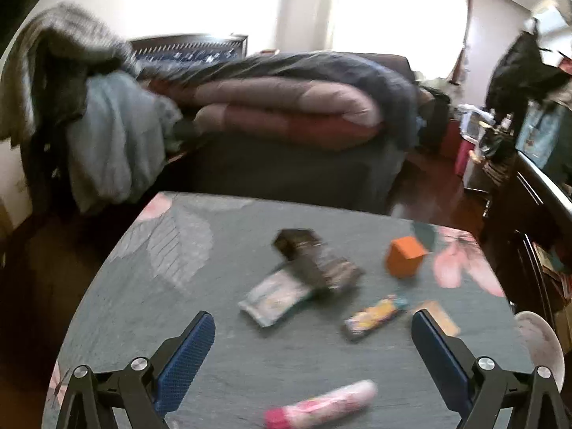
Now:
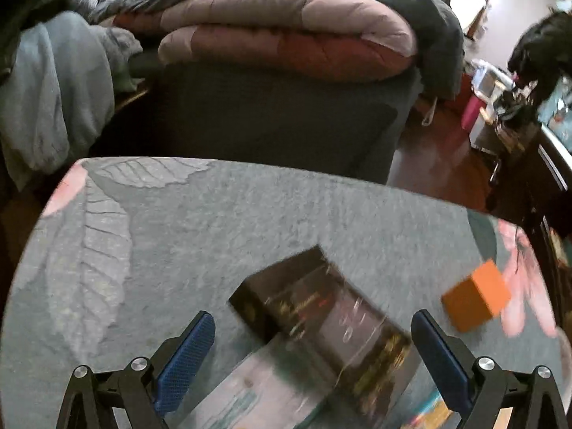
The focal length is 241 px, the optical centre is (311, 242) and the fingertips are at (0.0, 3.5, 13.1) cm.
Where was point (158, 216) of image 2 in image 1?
[226, 224]
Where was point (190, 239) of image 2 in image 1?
[247, 233]
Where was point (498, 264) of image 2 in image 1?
[435, 249]
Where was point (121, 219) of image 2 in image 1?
[204, 224]
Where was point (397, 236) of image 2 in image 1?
[357, 234]
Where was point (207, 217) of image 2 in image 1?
[255, 225]
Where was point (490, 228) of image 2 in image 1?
[431, 229]
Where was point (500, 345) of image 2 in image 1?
[435, 290]
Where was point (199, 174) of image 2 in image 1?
[247, 206]
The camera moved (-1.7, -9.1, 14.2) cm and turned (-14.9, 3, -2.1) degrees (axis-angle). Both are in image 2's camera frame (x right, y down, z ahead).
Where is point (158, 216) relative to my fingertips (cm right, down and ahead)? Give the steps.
In image 1: (226, 224)
Lens distortion: significant, but it mostly cancels in the depth
With the camera's turn undone = (226, 224) rotated by (14.9, -3, 2.1) degrees = (208, 153)
Disparity in y = 153 - 216 = -63 px
Pixels from centre = 153 - 242 = -89 px
Depth = (focal length * move down - pixels from centre * move ahead) / disparity = (241 * (-9.1) - (-89) * 14.2) / (-63) = (-2193.1 - (-1263.8)) / (-63) = -929.3 / (-63) = 14.8 cm
Right of the camera ≈ -11.0 cm
Down from the camera ≈ -1.9 cm
From the fingertips = (right, down, depth) - fingertips = (-11.0, -1.9, 14.8) - (0.0, 3.5, 13.1) = (-11.0, -5.4, 1.7) cm
If I closed now, would that point be between the fingertips? no
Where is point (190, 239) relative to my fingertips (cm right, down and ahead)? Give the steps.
In image 1: (247, 233)
Lens distortion: small
With the camera's turn undone = (247, 233) rotated by (14.9, -3, 2.1) degrees = (231, 165)
Disparity in y = 165 - 239 = -74 px
Pixels from centre = 165 - 242 = -77 px
Depth = (focal length * move down - pixels from centre * move ahead) / disparity = (241 * (-9.1) - (-77) * 14.2) / (-74) = (-2193.1 - (-1093.4)) / (-74) = -1099.7 / (-74) = 14.9 cm
Right of the camera ≈ -8.2 cm
Down from the camera ≈ -0.2 cm
From the fingertips = (right, down, depth) - fingertips = (-8.2, -0.2, 14.9) - (0.0, 3.5, 13.1) = (-8.2, -3.7, 1.8) cm
If I closed now, would that point be between the fingertips? no
